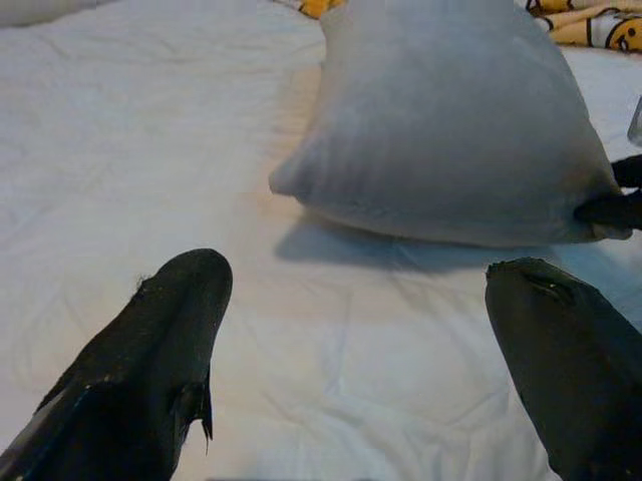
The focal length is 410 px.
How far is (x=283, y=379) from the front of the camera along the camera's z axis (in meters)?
0.28

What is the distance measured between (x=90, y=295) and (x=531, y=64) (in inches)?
15.08

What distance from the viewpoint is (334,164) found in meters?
0.29

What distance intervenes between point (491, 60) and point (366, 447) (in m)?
0.28

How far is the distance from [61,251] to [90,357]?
36.3 centimetres

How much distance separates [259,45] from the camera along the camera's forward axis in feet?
2.34

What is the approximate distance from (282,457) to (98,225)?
0.28m

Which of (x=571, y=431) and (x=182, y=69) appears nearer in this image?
(x=571, y=431)

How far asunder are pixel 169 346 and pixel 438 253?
310 millimetres

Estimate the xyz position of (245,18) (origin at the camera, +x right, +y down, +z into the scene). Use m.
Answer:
(-0.160, -0.449, 0.814)

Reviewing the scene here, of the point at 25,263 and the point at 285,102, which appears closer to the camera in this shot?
the point at 25,263

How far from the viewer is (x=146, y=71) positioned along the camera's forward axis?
2.132 ft

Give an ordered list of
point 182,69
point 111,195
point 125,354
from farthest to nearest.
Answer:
point 182,69, point 111,195, point 125,354

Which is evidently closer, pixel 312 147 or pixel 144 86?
pixel 312 147

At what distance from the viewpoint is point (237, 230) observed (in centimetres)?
37.7

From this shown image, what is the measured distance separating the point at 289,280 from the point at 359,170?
0.11 meters

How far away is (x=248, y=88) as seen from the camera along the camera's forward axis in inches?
23.27

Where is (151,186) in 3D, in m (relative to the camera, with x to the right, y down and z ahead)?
(-0.181, -0.059, 0.429)

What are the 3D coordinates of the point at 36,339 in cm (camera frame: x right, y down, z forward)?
(-21.1, 7.0, 30.0)

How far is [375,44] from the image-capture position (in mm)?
332

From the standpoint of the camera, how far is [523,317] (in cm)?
8.4

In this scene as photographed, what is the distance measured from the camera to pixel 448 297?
0.32 m

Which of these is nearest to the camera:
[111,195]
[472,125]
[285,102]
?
[472,125]
